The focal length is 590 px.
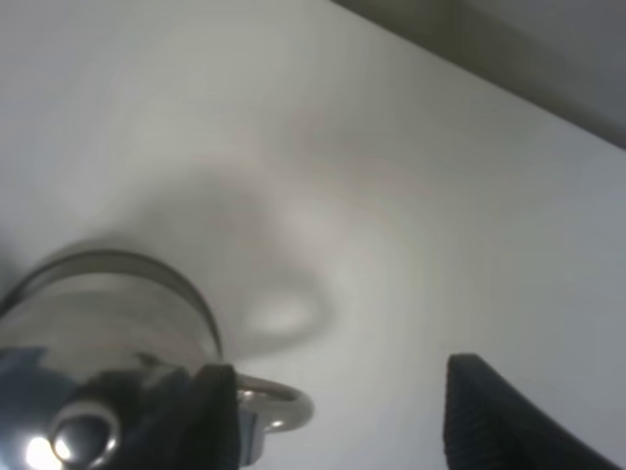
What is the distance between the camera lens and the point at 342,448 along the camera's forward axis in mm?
302

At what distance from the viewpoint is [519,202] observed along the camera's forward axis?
1.104 ft

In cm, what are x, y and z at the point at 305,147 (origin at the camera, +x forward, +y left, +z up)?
(30.0, 0.5, 4.5)

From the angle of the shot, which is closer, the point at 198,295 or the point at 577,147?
the point at 198,295

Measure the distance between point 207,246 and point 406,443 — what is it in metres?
0.145

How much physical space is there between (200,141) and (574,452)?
0.232 meters

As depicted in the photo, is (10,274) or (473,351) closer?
(10,274)

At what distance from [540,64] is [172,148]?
0.216 m

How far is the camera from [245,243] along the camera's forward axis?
0.953 ft

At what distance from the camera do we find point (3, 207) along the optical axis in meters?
0.260

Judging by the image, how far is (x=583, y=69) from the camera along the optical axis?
354 mm

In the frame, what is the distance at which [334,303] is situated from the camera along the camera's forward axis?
303mm

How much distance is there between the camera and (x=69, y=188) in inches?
10.55

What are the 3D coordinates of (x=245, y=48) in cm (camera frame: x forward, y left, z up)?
(29.2, 3.4, 9.1)

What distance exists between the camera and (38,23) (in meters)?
0.265

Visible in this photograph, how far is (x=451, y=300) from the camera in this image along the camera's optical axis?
0.323 m

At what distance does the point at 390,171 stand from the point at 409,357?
0.323 feet

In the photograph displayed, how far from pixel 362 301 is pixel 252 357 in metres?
0.063

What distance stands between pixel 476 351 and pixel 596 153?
0.447 ft

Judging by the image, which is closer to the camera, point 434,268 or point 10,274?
point 10,274

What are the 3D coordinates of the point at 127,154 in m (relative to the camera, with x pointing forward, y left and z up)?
(0.275, 0.086, 0.038)
